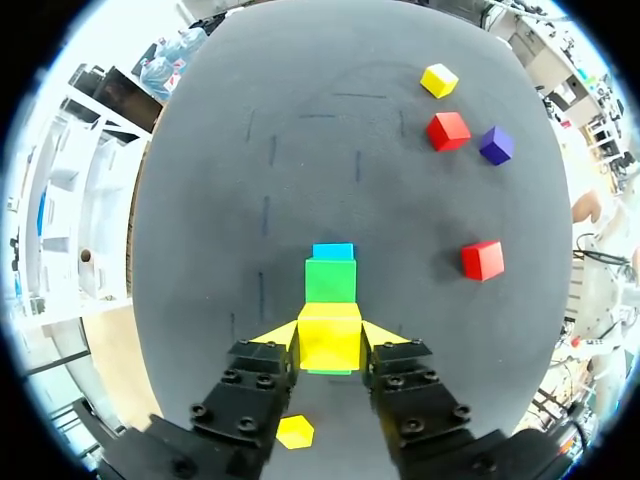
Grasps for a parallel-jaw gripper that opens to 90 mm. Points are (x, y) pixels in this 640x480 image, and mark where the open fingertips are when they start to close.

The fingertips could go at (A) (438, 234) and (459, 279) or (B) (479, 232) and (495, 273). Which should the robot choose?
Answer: B

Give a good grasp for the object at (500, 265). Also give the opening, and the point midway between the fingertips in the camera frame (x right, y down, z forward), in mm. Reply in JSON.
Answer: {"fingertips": [[453, 241], [492, 285]], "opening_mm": 69, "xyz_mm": [141, 20, 168]}

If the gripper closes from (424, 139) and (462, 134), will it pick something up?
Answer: Yes

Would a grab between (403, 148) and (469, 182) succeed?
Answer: No

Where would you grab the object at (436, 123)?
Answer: [[411, 119], [473, 151]]

